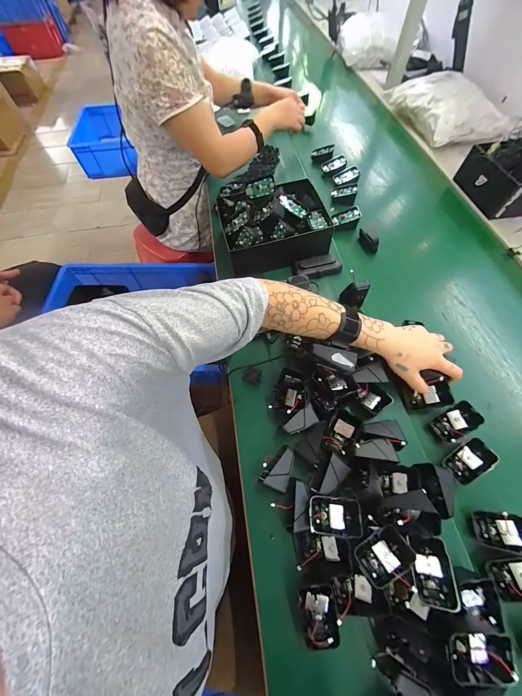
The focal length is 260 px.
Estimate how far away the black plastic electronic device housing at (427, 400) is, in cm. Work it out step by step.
Endpoints: (401, 400), (451, 392)
True span: about 8.7 cm
Span in pixels = sqrt((451 - 401)^2 + (400 - 392)^2) = 51 px
Depth = focal length * true span / span in pixels = 260 * 8.7 / 51 = 44.4 cm
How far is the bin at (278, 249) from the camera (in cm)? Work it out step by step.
Endpoints: (228, 254), (329, 217)
True span: about 24.8 cm
Span in pixels = sqrt((329 - 228)^2 + (254 - 217)^2) = 108 px
Depth = focal length * true span / span in pixels = 260 * 24.8 / 108 = 59.7 cm
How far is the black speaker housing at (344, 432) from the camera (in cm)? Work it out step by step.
Endpoints: (352, 414), (332, 450)
True span: about 6.7 cm
Span in pixels = sqrt((352 - 332)^2 + (450 - 414)^2) = 41 px
Depth = focal length * true span / span in pixels = 260 * 6.7 / 41 = 42.5 cm
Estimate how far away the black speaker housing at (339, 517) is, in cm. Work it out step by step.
Endpoints: (309, 517), (362, 517)
True span: about 7.5 cm
Span in pixels = 362 - 309 = 53 px
Depth = focal length * true span / span in pixels = 260 * 7.5 / 53 = 36.8 cm
